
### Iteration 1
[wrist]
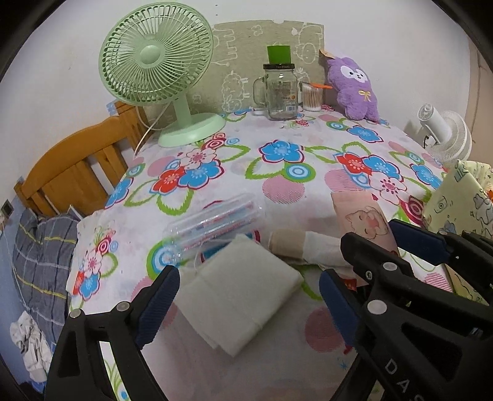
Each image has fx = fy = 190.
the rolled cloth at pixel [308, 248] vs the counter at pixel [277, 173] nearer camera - The rolled cloth.

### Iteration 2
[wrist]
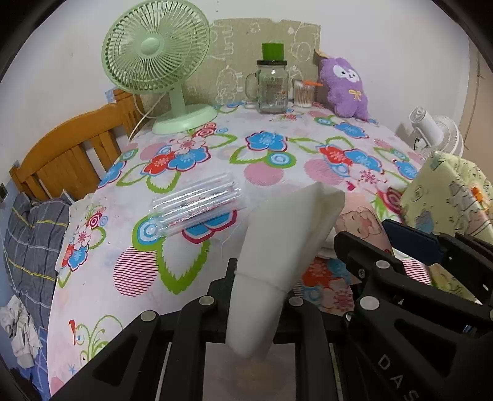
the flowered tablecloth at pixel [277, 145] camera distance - 0.30m.
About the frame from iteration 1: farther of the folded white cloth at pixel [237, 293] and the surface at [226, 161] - The surface at [226, 161].

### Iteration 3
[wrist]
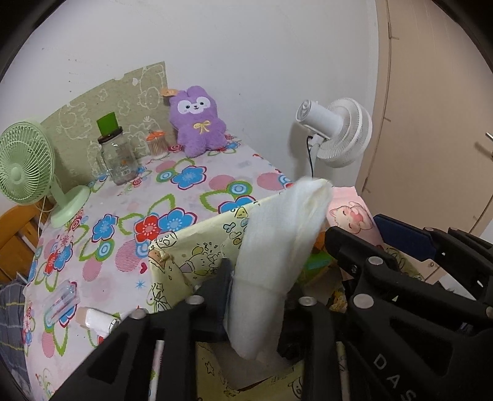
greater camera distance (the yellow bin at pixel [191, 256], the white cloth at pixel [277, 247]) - The yellow bin.
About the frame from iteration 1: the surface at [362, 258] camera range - 0.08m.

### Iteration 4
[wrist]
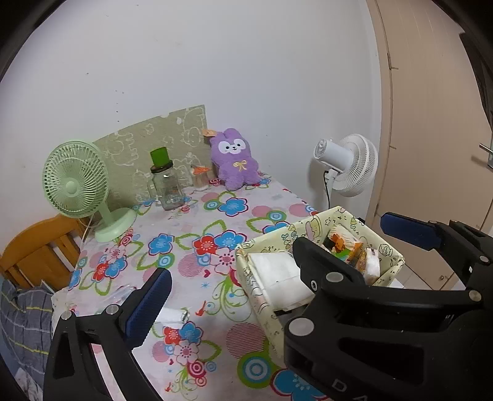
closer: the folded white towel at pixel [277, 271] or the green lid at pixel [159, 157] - The folded white towel.
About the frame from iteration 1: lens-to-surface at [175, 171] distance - 0.30m.
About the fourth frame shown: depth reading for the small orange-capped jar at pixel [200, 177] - 0.61m.

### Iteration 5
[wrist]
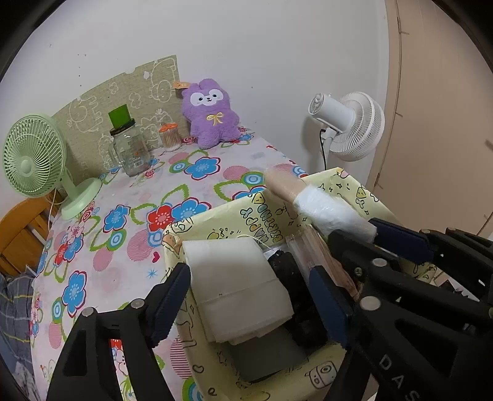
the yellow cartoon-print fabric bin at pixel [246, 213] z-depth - 0.17m.
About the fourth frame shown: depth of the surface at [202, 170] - 0.58m.
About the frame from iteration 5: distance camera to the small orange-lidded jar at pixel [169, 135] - 0.46m.
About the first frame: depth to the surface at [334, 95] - 0.44m.
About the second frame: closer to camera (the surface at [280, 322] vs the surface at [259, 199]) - The surface at [280, 322].
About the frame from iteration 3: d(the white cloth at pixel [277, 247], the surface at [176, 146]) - 0.57m.
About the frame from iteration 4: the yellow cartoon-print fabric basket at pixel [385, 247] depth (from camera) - 0.22m.
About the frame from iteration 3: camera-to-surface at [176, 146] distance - 0.54m.
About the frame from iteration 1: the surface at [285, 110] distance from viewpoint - 0.38m.
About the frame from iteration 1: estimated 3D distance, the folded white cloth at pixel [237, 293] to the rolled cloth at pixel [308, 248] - 0.07m.
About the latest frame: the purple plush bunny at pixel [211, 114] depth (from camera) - 0.43m.
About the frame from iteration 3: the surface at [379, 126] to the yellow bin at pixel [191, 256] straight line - 1.17m.
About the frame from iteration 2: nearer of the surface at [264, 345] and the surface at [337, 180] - The surface at [264, 345].
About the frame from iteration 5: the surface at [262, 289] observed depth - 0.14m.
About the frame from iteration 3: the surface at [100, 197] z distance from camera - 0.39m.
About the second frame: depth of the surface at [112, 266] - 0.16m.
